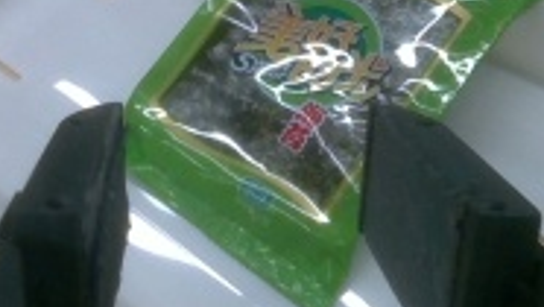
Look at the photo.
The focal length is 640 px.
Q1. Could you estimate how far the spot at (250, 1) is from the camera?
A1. 0.257 meters

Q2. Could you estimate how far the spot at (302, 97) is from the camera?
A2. 0.240 meters

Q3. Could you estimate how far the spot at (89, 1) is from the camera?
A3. 0.308 meters

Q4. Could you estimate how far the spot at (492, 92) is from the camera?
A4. 0.270 meters

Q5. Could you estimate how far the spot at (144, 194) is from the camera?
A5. 0.255 meters

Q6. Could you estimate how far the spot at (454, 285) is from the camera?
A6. 0.078 meters

